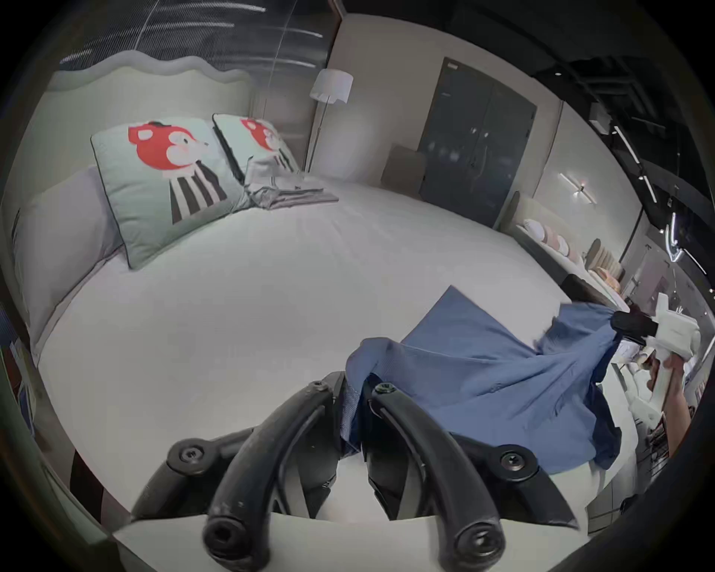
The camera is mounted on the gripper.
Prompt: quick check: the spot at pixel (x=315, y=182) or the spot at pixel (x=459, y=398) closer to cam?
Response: spot at pixel (x=459, y=398)

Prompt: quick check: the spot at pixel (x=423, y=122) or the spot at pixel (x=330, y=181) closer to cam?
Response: spot at pixel (x=330, y=181)

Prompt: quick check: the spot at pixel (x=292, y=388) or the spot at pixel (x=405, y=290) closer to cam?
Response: spot at pixel (x=292, y=388)

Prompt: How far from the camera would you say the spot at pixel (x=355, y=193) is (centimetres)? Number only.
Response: 93.0

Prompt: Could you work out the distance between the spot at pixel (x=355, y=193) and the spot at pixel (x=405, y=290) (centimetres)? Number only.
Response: 69.3

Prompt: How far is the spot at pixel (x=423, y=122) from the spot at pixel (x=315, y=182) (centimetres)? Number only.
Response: 206.4

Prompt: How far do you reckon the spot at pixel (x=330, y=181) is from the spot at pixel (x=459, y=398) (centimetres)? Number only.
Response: 111.3

